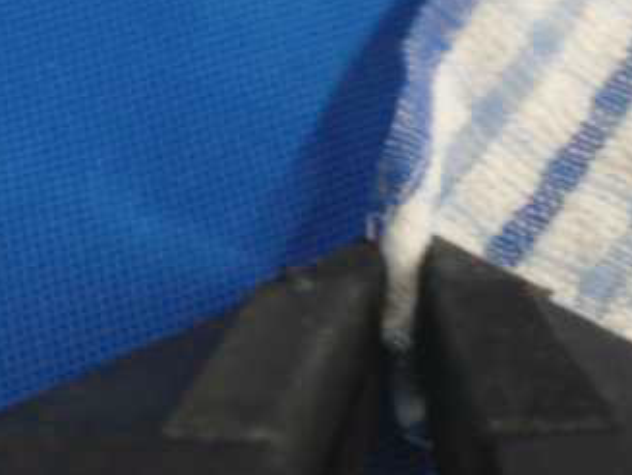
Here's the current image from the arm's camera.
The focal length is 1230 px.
The distance between the lens and point [246, 348] is 11.6 cm.
By my estimate, point [528, 340] is 11.5 cm from the camera.
The camera sees point [598, 319] at a depth of 16.2 cm.
In the depth comparison of point [373, 284] and point [557, 18], the closer one is point [373, 284].
As the crow flies, point [246, 348] to point [528, 340] is 2.7 cm.
The depth of point [464, 35] is 17.2 cm.
The distance from point [402, 452] to point [557, 18] is 6.6 cm.
The range from the camera to point [402, 452] is 15.7 cm.
